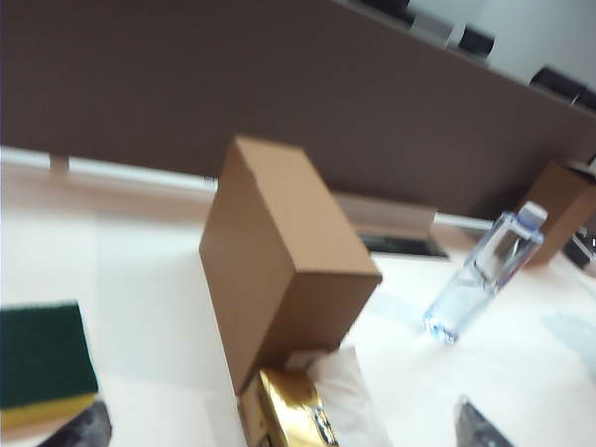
- If the tissue pack @ (293, 424) were nudged slightly leftward in the image, would it get farther sideways from the sponge @ (40, 361)?
= no
- In a frame centered on the tissue pack @ (293, 424) with image x pointing right, is the x coordinate of the sponge @ (40, 361) positive or negative?
= negative
